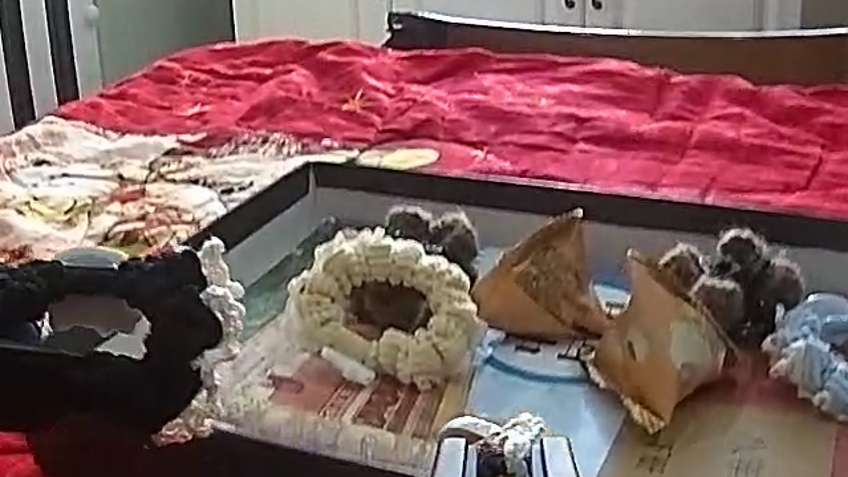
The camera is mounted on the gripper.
A vertical partition drawn in the image halfway between the cream scrunchie seen at column 360, row 258 and the blue scrunchie seen at column 802, row 348 splits the picture in two. Which part holds the blue scrunchie seen at column 802, row 348: left or right? Answer: right
Using the usual image convention with the origin at the top-left corner, which has a smaller row index: the blue scrunchie seen at column 802, row 348 or the cream scrunchie seen at column 360, row 258? Answer: the cream scrunchie
Suppose an object were set at the exact midpoint of the blue scrunchie seen at column 802, row 348 and the cream scrunchie seen at column 360, row 258. Would it show up left of the blue scrunchie seen at column 802, row 348 in the image? Answer: yes
